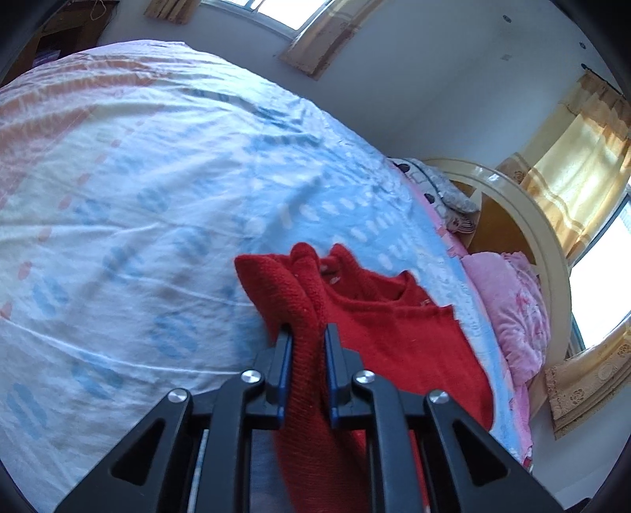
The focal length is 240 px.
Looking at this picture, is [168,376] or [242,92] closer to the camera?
[168,376]

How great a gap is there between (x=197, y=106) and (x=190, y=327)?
0.344m

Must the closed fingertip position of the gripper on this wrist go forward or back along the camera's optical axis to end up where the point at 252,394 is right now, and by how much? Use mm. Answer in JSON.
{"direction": "back", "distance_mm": 59}

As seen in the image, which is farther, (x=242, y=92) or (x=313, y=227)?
(x=242, y=92)

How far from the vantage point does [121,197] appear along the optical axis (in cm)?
13.5

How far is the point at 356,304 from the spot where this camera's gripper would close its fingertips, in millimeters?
88

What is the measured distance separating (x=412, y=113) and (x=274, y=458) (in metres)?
2.360

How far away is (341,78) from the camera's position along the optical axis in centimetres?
139.7

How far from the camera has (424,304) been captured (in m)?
0.314

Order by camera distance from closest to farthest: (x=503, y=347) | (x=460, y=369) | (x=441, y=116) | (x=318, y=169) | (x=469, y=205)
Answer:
(x=460, y=369)
(x=318, y=169)
(x=503, y=347)
(x=469, y=205)
(x=441, y=116)

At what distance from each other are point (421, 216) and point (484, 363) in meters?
0.523

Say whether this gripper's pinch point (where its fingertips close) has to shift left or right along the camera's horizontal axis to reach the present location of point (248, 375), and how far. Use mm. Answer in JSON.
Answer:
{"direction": "left", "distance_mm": 21}

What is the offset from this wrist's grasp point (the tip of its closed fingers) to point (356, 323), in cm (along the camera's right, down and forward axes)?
(4.2, 1.2, 7.0)

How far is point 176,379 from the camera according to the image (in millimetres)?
104

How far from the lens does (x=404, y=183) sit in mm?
953

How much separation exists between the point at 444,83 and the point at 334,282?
2.403m

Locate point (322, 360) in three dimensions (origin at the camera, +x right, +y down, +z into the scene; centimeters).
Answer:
(0.7, 4.1, 10.3)

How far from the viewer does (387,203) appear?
1.804ft

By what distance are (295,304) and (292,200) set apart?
188mm

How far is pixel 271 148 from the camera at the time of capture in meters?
0.338

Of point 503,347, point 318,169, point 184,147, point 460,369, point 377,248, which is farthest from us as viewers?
point 503,347

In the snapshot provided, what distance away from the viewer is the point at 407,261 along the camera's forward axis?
39.9 cm

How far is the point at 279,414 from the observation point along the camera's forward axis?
2.59 inches

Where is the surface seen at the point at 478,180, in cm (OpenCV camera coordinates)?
(104.5, -54.5, 113.2)

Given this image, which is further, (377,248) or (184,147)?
(377,248)

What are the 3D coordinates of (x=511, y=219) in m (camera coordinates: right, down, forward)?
(1.095, -0.266, 0.931)

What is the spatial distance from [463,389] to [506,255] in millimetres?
1010
